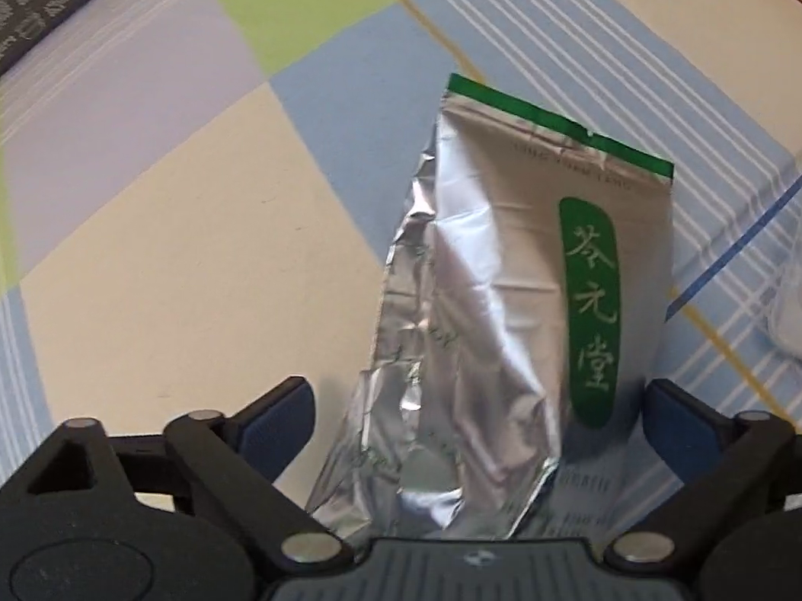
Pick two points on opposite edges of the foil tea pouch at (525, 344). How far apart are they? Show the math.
Actual size ≈ 6.7 cm
Endpoints: (381, 299), (644, 382)
Apparent size = √((644 − 381)² + (382 − 299)²) = 276 px
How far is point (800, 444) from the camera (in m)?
0.08
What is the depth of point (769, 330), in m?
0.16
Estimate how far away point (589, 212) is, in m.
0.15
